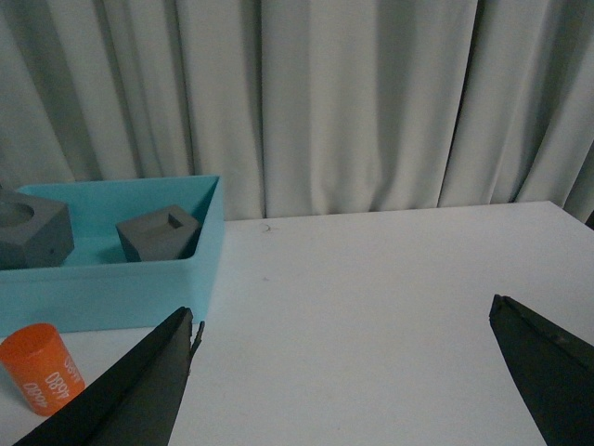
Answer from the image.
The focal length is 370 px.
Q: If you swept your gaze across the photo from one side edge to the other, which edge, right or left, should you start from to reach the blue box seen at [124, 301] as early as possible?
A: left
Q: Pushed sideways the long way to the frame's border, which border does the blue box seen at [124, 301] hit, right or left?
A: right
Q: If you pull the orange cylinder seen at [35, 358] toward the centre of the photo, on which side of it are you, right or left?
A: right
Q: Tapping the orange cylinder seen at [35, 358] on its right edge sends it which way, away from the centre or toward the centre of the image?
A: away from the centre
